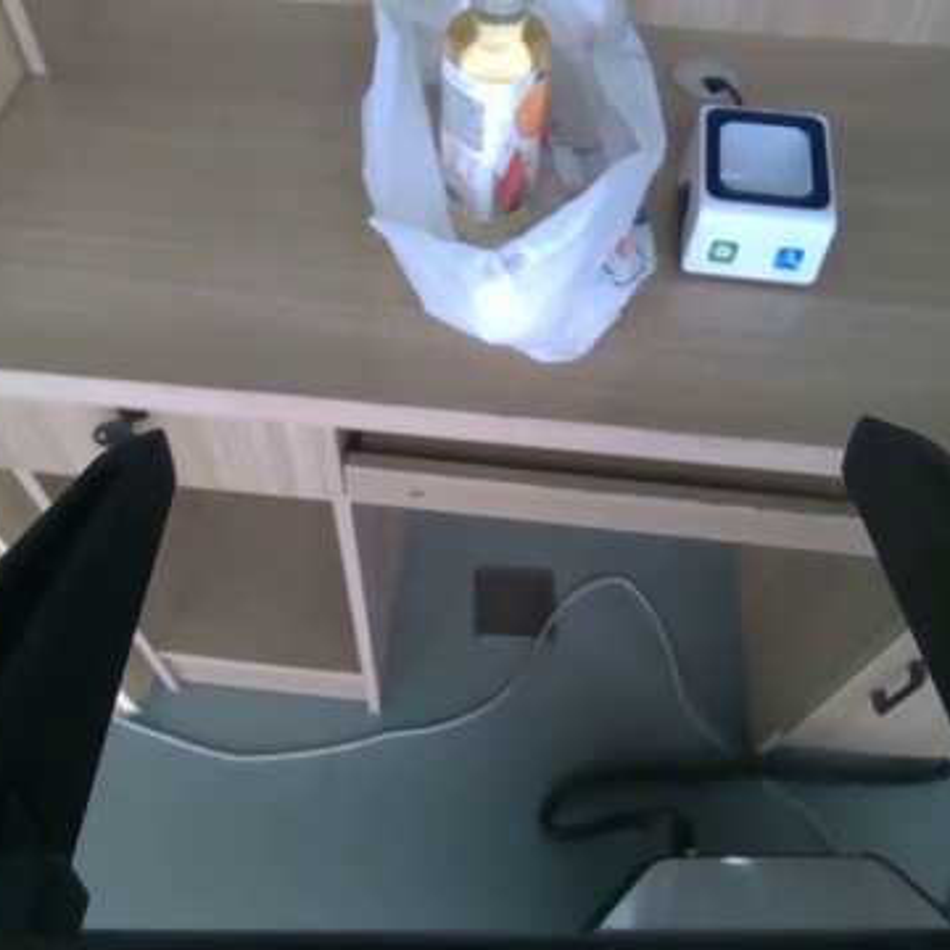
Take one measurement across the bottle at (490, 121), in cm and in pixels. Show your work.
Physical size ≈ 6.6 cm
Opposite edges: (442, 119), (545, 124)
Size in the image = √((545 - 442)² + (124 - 119)²) = 103 px
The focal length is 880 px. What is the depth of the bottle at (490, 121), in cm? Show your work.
Depth = focal length × physical size / size in the image = 880 × 6.6 / 103 = 56.4 cm
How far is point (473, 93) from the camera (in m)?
0.529
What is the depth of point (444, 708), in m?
1.123
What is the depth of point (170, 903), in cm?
101.0
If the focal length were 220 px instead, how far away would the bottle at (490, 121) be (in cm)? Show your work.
Depth = focal length × physical size / size in the image = 220 × 6.6 / 103 = 14.1 cm
